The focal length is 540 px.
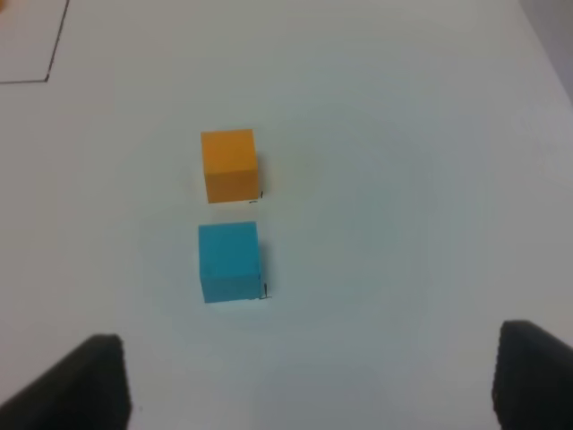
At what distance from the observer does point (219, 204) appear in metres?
0.43

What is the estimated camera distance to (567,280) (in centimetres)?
39.5

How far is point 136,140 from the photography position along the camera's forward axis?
461 mm

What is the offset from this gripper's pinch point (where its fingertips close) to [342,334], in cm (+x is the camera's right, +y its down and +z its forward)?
(3.5, 4.9, 24.9)

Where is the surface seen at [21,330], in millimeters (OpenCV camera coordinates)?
(-175, 75, 364)

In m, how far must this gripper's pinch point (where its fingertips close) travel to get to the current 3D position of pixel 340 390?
0.24

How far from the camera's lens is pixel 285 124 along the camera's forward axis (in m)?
0.48

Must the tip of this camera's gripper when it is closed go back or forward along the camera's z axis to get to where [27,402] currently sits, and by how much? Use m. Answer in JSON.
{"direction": "back", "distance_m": 0.031}

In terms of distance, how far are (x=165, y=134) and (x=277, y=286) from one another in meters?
0.17

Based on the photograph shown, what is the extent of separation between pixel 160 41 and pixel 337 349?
35.0 cm

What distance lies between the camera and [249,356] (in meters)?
0.36

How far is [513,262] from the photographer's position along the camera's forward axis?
0.40 m

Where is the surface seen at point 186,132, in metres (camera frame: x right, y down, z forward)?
(-0.085, -0.075, 0.468)

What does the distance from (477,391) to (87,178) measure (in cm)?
32.8

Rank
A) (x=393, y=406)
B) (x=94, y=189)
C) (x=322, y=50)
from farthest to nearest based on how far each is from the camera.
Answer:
1. (x=322, y=50)
2. (x=94, y=189)
3. (x=393, y=406)

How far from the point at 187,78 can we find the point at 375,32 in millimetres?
197

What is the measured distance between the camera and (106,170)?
44.1 centimetres

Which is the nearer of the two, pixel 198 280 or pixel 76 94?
pixel 198 280

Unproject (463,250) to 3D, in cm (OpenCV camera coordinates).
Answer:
(13.5, 2.4, 40.8)

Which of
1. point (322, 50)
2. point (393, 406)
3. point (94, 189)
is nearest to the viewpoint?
point (393, 406)

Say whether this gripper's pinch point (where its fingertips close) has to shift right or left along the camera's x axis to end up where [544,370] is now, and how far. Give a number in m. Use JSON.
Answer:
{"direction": "right", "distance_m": 0.045}

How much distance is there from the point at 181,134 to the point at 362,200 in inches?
6.50

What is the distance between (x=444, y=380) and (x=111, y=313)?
22.7cm

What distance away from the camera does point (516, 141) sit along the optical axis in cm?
47.2

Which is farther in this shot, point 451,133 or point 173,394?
point 451,133

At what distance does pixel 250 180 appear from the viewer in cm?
40.7
